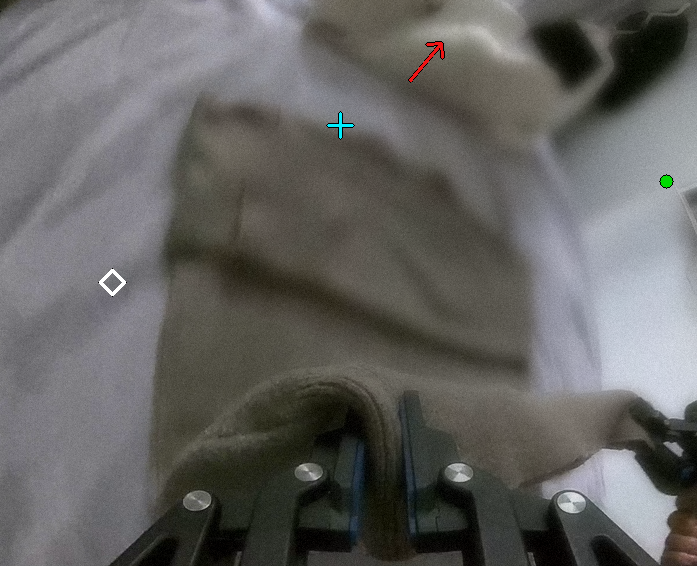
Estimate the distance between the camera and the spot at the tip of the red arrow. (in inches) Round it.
The spot at the tip of the red arrow sits about 16 inches away.
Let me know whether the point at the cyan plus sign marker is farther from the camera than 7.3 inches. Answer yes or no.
yes
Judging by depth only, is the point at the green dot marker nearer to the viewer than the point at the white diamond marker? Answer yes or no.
no
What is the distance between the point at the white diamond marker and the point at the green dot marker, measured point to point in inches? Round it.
~70 inches
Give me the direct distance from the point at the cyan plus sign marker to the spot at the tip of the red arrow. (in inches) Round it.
Approximately 8 inches.
